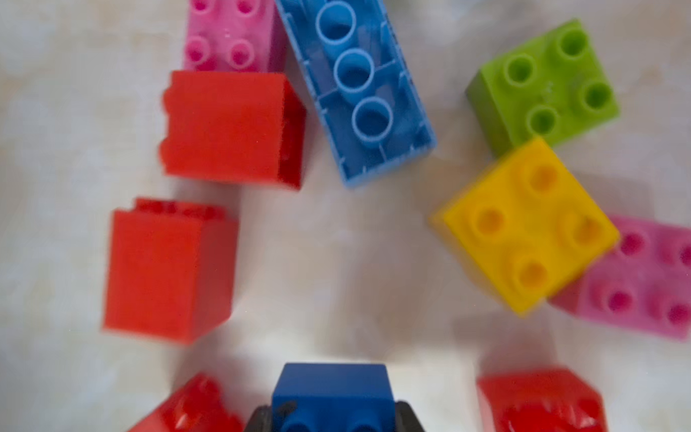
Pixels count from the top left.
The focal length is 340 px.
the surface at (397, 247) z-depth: 13.2 cm
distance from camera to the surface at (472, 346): 12.9 cm
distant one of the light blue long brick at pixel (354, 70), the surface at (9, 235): the surface at (9, 235)
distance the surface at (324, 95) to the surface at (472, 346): 10.1 cm
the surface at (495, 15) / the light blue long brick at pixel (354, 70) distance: 5.9 cm
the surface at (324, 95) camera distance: 11.4 cm
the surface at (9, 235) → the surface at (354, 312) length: 15.9 cm
